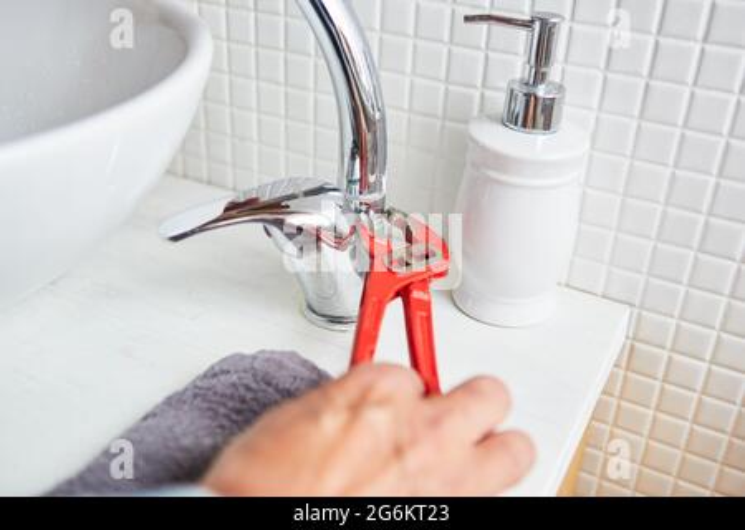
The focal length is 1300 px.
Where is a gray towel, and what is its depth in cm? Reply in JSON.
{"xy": [197, 421], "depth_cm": 58.9}
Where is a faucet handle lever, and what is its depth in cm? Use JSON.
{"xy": [257, 207], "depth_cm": 67.5}
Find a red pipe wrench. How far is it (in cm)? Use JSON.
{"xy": [404, 282], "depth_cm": 65.0}
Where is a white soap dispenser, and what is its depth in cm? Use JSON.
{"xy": [520, 192], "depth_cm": 66.7}
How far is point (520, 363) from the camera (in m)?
0.682
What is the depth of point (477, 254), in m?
0.693
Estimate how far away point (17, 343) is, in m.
0.671
